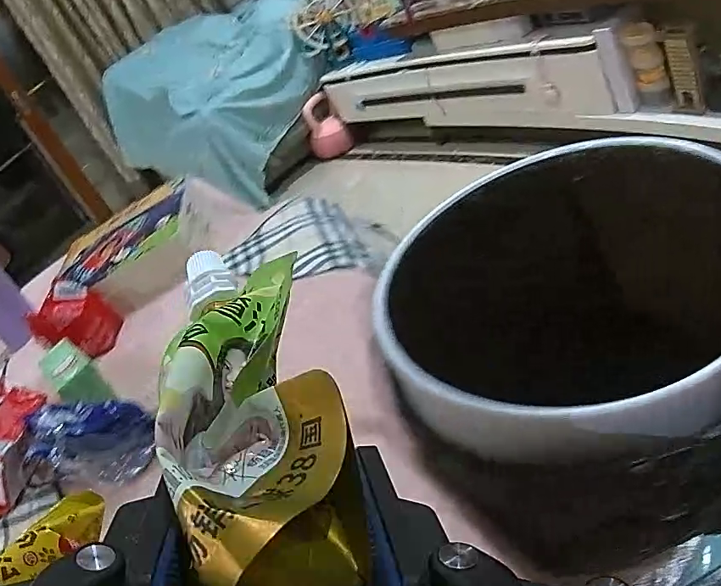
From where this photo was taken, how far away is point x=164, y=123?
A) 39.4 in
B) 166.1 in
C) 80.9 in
C)
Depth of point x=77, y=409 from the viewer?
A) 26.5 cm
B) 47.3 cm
A)
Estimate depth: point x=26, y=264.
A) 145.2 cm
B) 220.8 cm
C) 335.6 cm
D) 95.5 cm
C)
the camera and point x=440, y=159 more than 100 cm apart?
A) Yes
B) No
A)
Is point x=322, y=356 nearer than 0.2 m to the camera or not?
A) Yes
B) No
B)
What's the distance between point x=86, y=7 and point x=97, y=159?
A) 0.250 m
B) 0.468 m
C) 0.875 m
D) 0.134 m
C)
